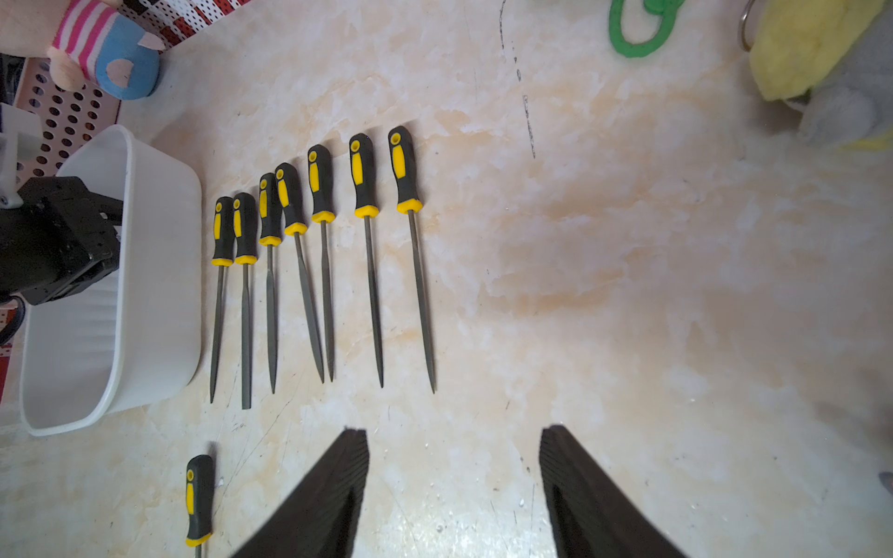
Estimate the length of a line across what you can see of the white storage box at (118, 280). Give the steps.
True span ≈ 21.3 cm
Opposite edges: (105, 413), (133, 137)
Apparent span = √((133 − 105)² + (413 − 137)²) = 277 px
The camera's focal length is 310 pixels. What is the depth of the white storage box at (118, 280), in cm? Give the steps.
Distance = focal length × true span ÷ apparent span = 310 × 21.3 ÷ 277 = 23.8 cm
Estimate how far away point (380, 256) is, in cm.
23.4
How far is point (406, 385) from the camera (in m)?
0.210
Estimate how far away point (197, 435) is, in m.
0.282
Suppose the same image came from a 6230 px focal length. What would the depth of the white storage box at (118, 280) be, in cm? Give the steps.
Distance = focal length × true span ÷ apparent span = 6230 × 21.3 ÷ 277 = 479.1 cm
